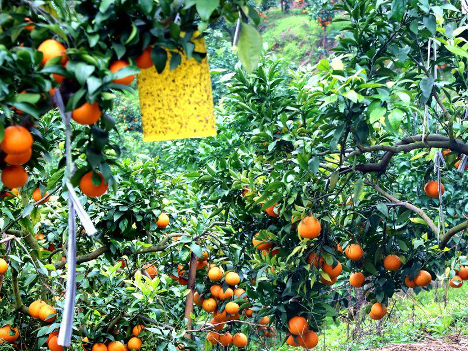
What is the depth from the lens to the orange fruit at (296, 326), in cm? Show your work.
Opposite edges: (287, 326), (308, 326)
Physical size across the line of sight: about 11.9 cm
Size in pixels = 308 - 287 = 21 px
Focal length: about 570 px
Depth = focal length * physical size / size in pixels = 570 * 11.9 / 21 = 323.0 cm
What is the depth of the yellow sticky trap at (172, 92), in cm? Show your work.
Opposite edges: (182, 53), (181, 138)
Physical size across the line of sight: about 29.5 cm
Size in pixels = sqrt((182 - 181)^2 + (138 - 53)^2) = 85 px
Depth = focal length * physical size / size in pixels = 570 * 29.5 / 85 = 197.8 cm
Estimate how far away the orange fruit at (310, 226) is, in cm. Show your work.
Opposite edges: (297, 228), (321, 228)
Physical size across the line of sight: about 12.5 cm
Size in pixels = 321 - 297 = 24 px
Depth = focal length * physical size / size in pixels = 570 * 12.5 / 24 = 296.9 cm
